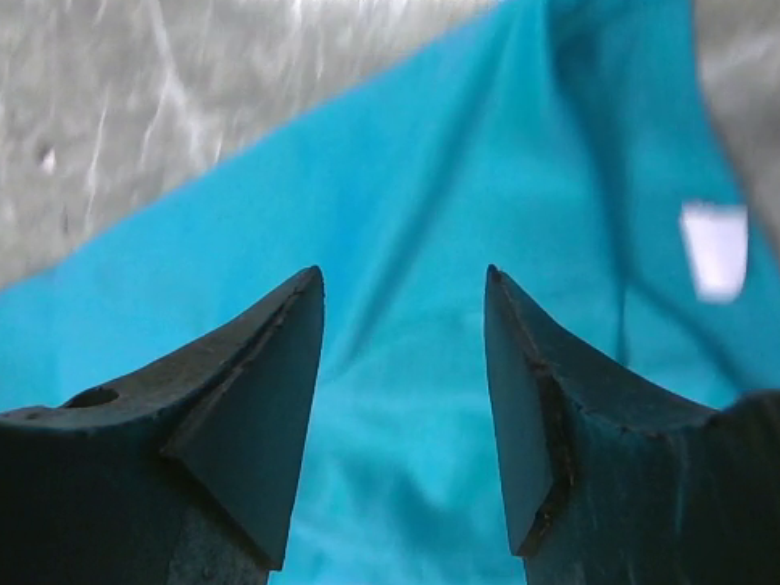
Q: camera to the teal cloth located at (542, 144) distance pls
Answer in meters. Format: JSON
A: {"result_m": 0.204}
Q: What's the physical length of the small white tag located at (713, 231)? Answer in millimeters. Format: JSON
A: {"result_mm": 32}
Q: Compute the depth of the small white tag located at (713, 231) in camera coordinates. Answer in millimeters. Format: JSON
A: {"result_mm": 194}
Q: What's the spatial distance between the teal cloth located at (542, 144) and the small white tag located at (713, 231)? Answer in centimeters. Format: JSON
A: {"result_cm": 5.9}
